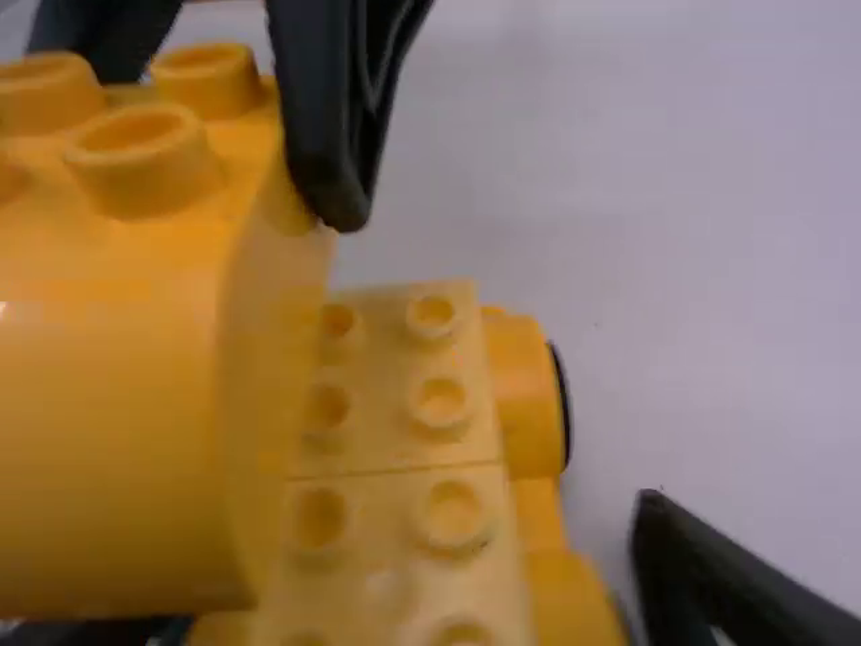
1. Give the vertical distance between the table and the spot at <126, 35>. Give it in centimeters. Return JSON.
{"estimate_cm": 7.9}
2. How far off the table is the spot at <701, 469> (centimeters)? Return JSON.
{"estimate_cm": 0.0}
